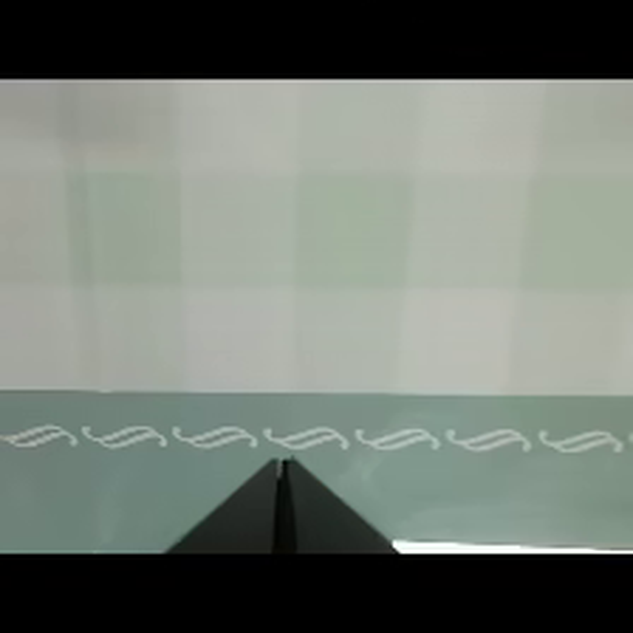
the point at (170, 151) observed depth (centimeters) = 22.8
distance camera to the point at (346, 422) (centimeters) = 26.0
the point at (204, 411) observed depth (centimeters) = 25.8
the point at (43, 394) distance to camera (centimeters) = 25.5
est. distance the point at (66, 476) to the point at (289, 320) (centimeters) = 11.3
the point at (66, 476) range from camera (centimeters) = 26.6
